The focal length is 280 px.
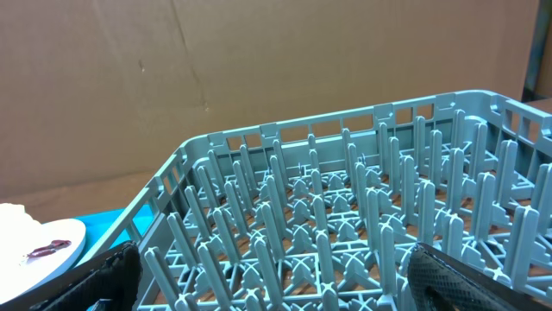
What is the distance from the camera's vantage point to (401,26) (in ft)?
1.715

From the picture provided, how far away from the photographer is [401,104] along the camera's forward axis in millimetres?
430

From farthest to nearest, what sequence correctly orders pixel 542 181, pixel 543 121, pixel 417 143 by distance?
pixel 417 143 > pixel 543 121 > pixel 542 181

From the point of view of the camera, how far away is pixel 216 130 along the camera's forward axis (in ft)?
2.057

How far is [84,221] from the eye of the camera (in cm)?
49.9

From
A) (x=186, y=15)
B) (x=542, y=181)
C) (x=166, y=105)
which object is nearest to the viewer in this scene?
(x=542, y=181)

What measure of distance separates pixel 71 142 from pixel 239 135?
0.447 metres

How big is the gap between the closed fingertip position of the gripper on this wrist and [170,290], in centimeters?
22.8

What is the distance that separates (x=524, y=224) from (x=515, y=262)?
0.038m

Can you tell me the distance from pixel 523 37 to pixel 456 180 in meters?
0.414

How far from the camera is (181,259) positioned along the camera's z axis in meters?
0.351

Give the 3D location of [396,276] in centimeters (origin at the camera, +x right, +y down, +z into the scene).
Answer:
(10.8, 10.7, 24.5)

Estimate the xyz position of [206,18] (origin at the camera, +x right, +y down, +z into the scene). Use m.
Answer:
(-0.127, -0.256, 0.526)

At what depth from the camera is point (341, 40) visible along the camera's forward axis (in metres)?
0.536

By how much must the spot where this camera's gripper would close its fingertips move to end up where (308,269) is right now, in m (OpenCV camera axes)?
(0.036, 0.084, 0.192)

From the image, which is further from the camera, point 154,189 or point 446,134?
point 446,134

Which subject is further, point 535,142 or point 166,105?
point 166,105

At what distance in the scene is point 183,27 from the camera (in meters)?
0.534

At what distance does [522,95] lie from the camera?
573mm

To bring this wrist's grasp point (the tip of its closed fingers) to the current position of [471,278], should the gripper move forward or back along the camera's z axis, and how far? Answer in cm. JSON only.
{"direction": "back", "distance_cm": 2.7}

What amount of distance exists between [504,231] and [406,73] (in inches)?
14.22

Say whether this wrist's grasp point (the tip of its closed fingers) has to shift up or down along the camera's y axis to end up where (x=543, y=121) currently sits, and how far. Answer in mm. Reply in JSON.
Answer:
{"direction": "up", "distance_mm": 71}

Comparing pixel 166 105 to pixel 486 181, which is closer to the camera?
pixel 486 181

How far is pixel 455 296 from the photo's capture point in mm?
72

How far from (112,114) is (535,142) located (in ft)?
2.384

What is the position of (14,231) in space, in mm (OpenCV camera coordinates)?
(-424, 125, 453)

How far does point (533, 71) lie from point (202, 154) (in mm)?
672
